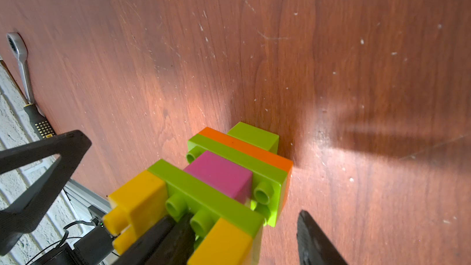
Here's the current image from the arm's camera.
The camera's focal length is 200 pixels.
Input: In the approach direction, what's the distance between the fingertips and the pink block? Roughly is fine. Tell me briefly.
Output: Around 1 cm forward.
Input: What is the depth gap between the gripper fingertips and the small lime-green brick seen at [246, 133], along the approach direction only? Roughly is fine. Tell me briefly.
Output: Roughly 5 cm ahead of the tips.
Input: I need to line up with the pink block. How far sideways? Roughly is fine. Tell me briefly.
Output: Roughly 1 cm to the left for the pink block.
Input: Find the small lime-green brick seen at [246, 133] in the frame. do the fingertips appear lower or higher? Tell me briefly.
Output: The fingertips are lower in the frame.
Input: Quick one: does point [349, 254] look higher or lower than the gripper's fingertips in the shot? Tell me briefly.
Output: Point [349, 254] is lower in the shot.
